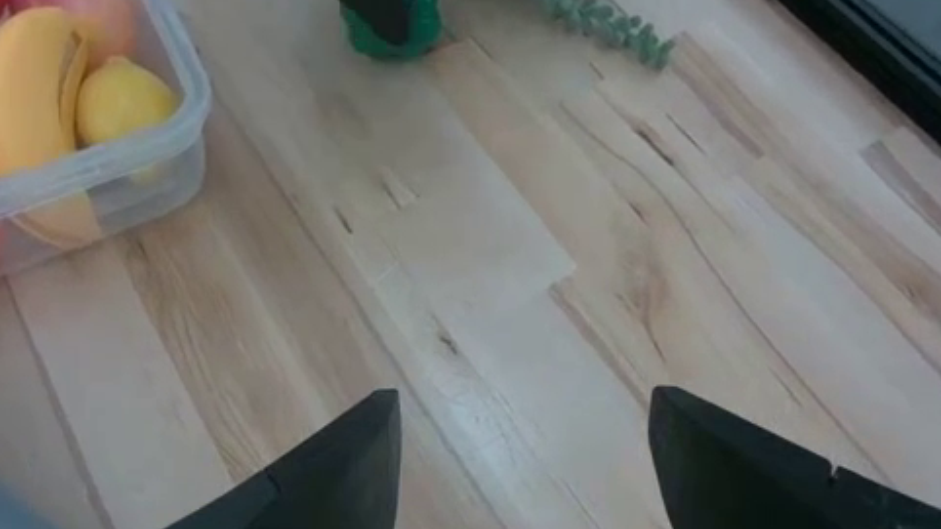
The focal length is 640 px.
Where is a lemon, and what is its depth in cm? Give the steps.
Position in the image: (127, 102)
Edge pixels: (76, 111), (161, 82)
Size in the image = sqrt((161 - 76)^2 + (111 - 82)^2) = 90 px
Actual size ≈ 3.6 cm
Distance from the camera = focal length * actual size / size in the image = 640 * 3.6 / 90 = 25.6 cm
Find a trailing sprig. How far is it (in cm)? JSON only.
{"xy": [588, 16], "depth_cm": 35.8}
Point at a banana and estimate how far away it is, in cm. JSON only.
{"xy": [32, 63], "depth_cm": 24.4}
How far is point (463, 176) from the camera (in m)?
0.314
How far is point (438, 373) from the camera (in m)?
0.269
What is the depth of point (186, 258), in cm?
28.1
